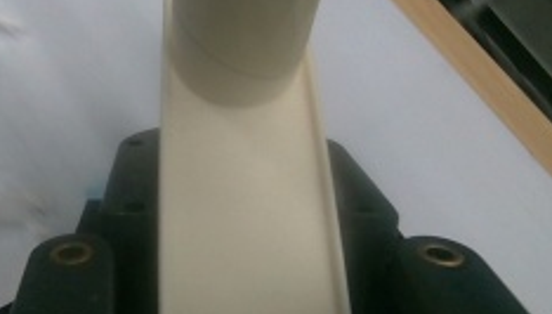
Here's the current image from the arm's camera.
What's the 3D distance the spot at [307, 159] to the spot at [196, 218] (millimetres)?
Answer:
Close to 22 mm.
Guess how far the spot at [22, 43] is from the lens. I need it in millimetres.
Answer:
201 mm.
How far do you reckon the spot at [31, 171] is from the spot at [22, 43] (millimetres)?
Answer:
About 60 mm apart.
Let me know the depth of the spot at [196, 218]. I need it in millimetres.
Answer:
It's roughly 79 mm from the lens.
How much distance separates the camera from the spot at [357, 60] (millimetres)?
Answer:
The spot at [357, 60] sits about 320 mm away.
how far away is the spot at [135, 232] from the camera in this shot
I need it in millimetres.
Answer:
I'd say 78 mm.
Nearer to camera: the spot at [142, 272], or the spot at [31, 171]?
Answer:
The spot at [142, 272] sits closer.
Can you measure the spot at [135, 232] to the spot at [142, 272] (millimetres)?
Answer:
It comes to 6 mm.
